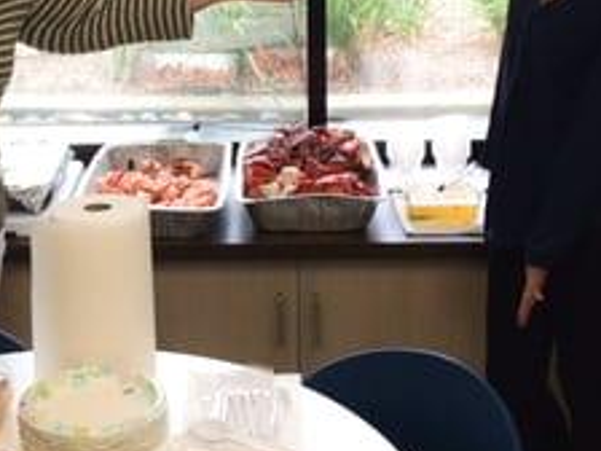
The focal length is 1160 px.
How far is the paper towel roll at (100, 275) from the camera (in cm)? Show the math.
Opposite edges: (92, 195), (92, 368)
Physical size ~ 23.6 cm
Apparent size = 368 - 195 = 173 px
Distance from the camera = focal length * physical size / apparent size = 1160 * 23.6 / 173 = 158.2 cm
